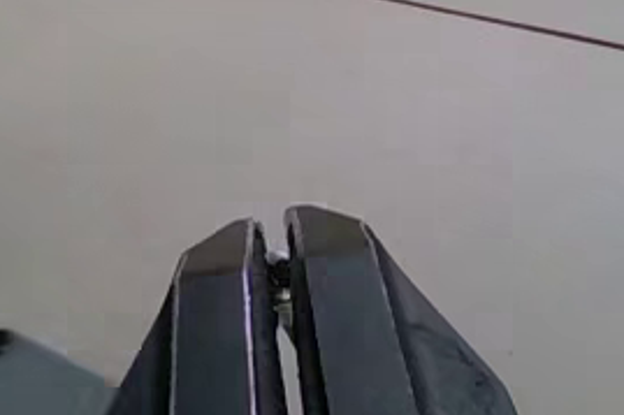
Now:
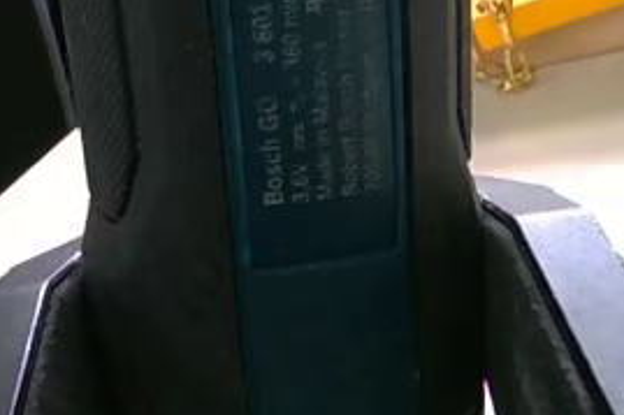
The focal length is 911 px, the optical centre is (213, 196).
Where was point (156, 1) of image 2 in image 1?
moved
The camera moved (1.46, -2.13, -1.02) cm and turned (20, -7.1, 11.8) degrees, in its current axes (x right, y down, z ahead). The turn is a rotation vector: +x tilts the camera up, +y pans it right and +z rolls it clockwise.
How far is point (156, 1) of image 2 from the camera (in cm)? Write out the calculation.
In image 1: it moved, so can't triangulate
Depth by eye ≈ 6.6 cm
